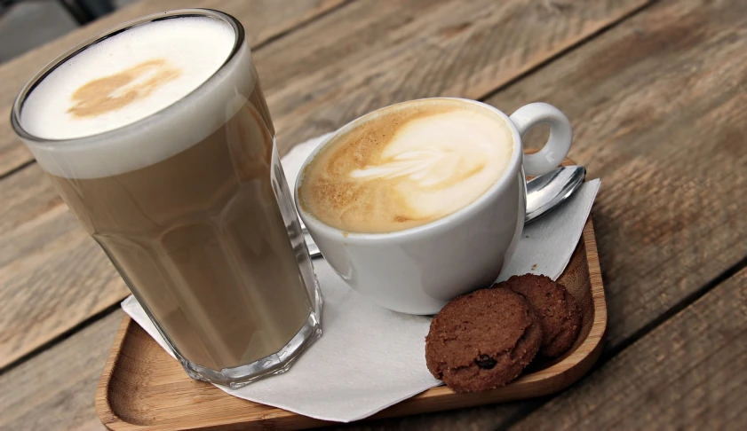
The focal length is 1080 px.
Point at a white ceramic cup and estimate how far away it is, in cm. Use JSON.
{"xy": [447, 238], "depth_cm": 42.5}
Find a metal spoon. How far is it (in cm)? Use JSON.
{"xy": [536, 195], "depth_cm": 51.1}
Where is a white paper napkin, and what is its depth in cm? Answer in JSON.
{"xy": [377, 333], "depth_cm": 46.9}
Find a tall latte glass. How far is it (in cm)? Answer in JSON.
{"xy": [182, 188], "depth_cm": 41.1}
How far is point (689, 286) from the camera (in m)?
0.442
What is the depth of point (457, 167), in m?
0.454
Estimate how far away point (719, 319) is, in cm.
42.4
